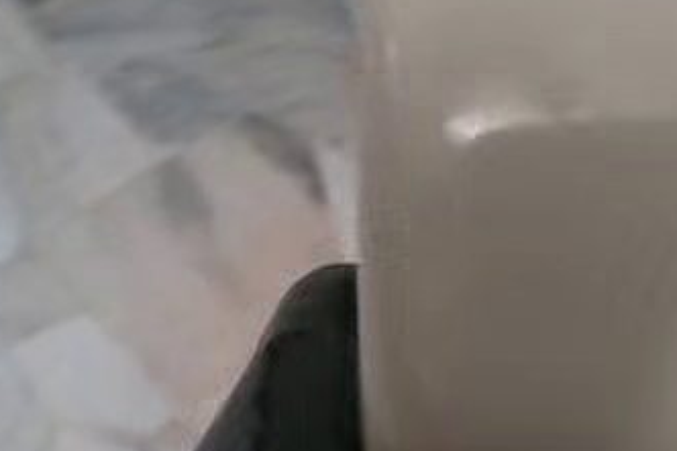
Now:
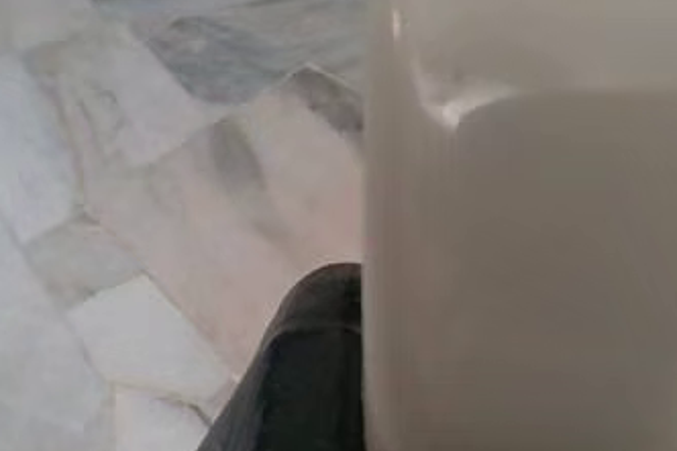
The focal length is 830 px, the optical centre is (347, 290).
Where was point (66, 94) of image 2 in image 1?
[13, 134]
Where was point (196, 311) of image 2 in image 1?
[141, 348]
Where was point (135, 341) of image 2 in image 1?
[79, 379]
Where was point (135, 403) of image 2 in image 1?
[78, 440]
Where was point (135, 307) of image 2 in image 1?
[79, 344]
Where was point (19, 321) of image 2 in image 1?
out of view
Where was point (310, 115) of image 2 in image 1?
[257, 156]
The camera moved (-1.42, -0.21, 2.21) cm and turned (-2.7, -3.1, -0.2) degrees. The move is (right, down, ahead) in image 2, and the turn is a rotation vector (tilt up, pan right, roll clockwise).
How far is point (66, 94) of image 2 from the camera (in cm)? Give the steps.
Same point in image 1: (13, 134)
Lens distortion: small
With the camera's turn undone = (13, 134) rotated by (2.7, 3.1, 0.2) degrees = (62, 96)
Shift in x = 62 - 66 = -4 px, too small to triangulate
Depth by eye ≈ 119.8 cm
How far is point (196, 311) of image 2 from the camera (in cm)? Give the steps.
Same point in image 1: (141, 348)
Lens distortion: small
With the camera's turn undone = (141, 348) rotated by (2.7, 3.1, 0.2) degrees = (188, 308)
Shift in x = 188 - 196 = -8 px, too small to triangulate
Depth by eye ≈ 97.8 cm
